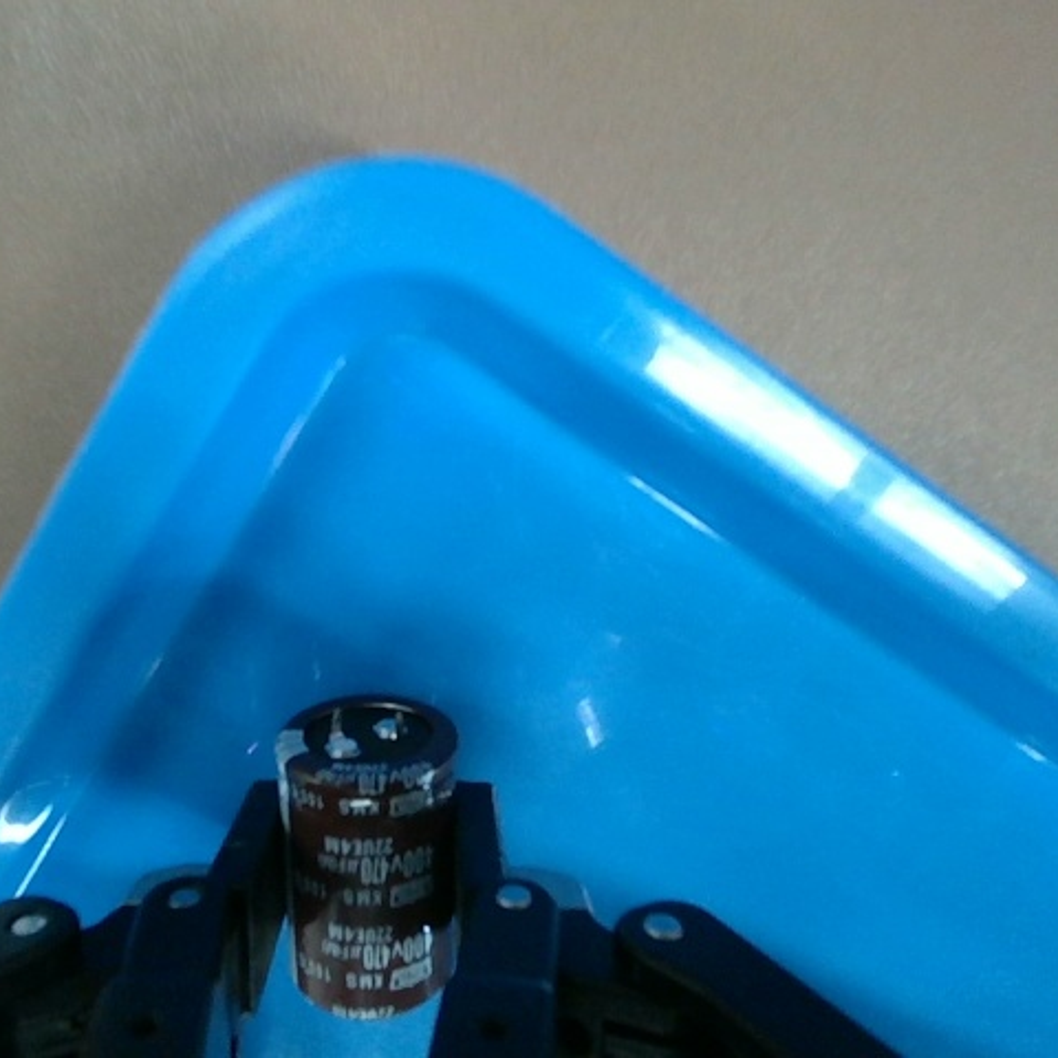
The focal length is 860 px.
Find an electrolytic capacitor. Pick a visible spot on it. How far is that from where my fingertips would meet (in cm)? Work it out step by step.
Where the fingertips would meet: pixel (370, 861), depth ≈ 16.4 cm
Electrolytic capacitor: pixel (366, 847), depth ≈ 13.0 cm
Ahead = object depth - fingertip depth = 13.0 - 16.4 = -3.4 cm
Right of the fingertips ≈ 0.2 cm
Down from the fingertips ≈ -1.5 cm
Total distance = √(ahead² + right² + down²) = √((-3.4)² + 0.2² + (-1.5)²) = 3.7 cm
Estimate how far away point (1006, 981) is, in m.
0.18
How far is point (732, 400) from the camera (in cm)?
11.8
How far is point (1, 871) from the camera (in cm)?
16.0
